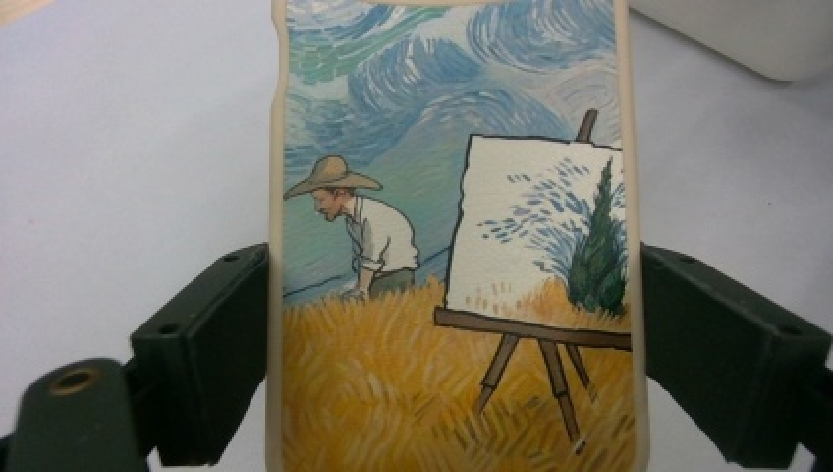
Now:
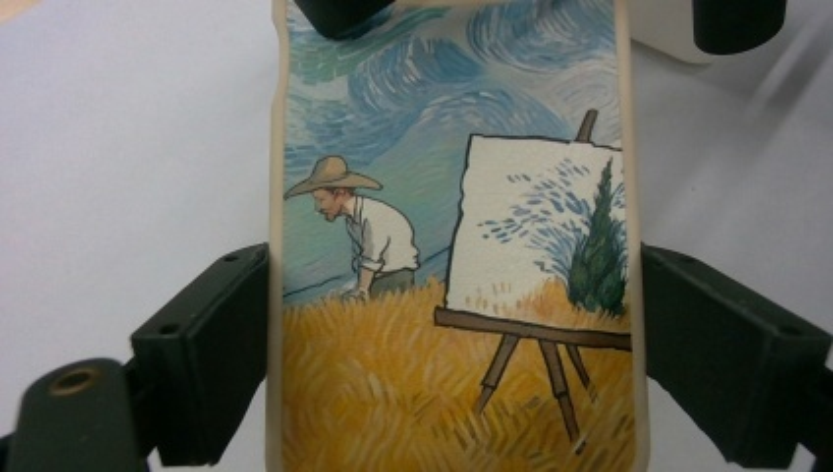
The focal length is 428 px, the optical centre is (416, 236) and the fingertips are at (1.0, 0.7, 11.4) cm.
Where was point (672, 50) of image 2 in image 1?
[757, 65]
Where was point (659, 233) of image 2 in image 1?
[733, 247]
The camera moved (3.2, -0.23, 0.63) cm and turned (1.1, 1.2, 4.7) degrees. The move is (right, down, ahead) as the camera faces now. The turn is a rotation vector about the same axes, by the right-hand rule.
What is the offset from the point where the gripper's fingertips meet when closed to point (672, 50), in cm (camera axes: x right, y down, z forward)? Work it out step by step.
Same point in image 1: (757, 65)
Lens distortion: small
Corrected for the turn = (757, 65) rotated by (-1.1, -1.2, -4.7) degrees = (726, 51)
Shift in x = 726 - 672 = 54 px
Pixels from centre = 726 - 416 = 310 px
Depth = (focal length * move right - pixels from centre * move ahead) / shift = (428 * 3.2 - 310 * 0.63) / 54 = (1369.6 - 195.3) / 54 = 1174.3 / 54 = 21.7 cm
Right of the camera: about 13.2 cm
Down from the camera: about -9.5 cm
From the fingertips = (right, down, depth) - fingertips = (13.2, -9.5, 21.7) - (1.0, 0.7, 11.4) = (12.2, -10.2, 10.3) cm
Would the fingertips close on that exact spot? no
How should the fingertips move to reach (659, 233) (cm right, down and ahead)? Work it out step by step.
Same point in image 1: (733, 247)
Lens distortion: small
Corrected for the turn = (733, 247) rotated by (-1.1, -1.2, -4.7) degrees = (720, 230)
Shift in x = 720 - 659 = 61 px
Pixels from centre = 720 - 416 = 304 px
Depth = (focal length * move right - pixels from centre * move ahead) / shift = (428 * 3.2 - 304 * 0.63) / 61 = (1369.6 - 191.52) / 61 = 1178.08 / 61 = 19.3 cm
Right of the camera = (x - centre x) * depth / focal length = (659 - 416) * 19.3 / 428 = 11.0 cm
Down from the camera = (y - centre y) * depth / focal length = (233 - 236) * 19.3 / 428 = -0.1 cm
From the fingertips = (right, down, depth) - fingertips = (11.0, -0.1, 19.3) - (1.0, 0.7, 11.4) = (10.0, -0.8, 7.9) cm
Would the fingertips close on that exact spot? no
